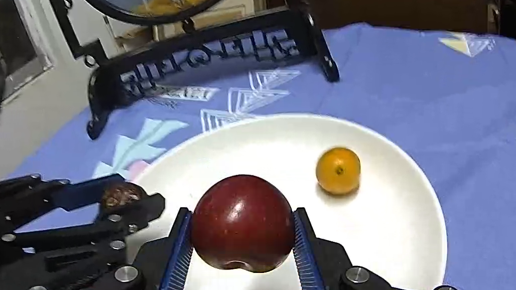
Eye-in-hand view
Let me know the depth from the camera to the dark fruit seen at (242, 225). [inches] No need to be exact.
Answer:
Around 4 inches.
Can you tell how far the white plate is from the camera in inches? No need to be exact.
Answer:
Around 8 inches.
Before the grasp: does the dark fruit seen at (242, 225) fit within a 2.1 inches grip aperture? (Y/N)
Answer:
Y.
